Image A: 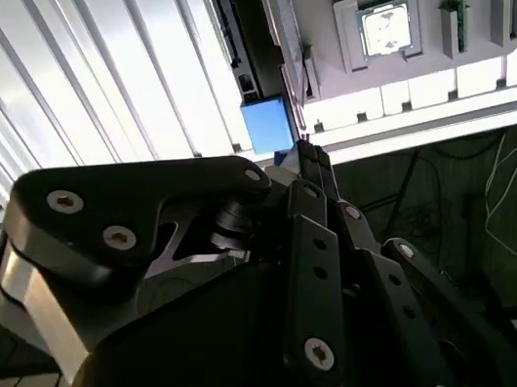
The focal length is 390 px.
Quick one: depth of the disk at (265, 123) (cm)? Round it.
19
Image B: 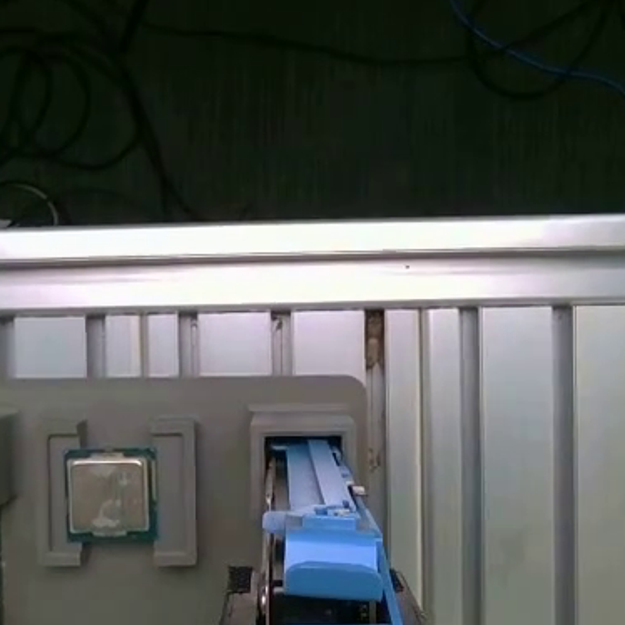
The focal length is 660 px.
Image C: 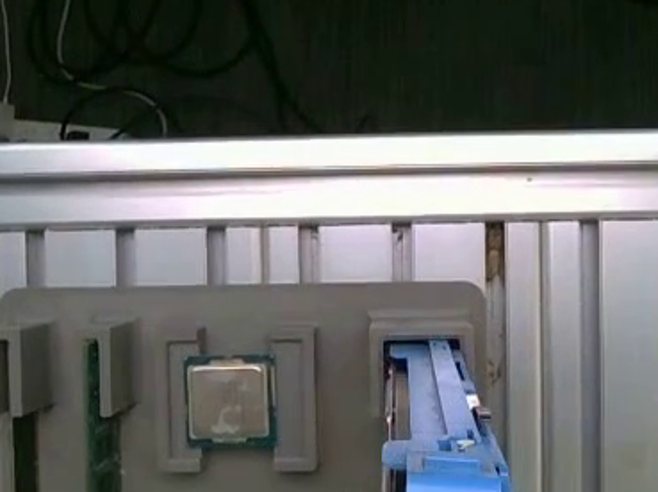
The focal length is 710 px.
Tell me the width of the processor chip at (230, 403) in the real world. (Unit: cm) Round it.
4
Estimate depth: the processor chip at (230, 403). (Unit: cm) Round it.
29
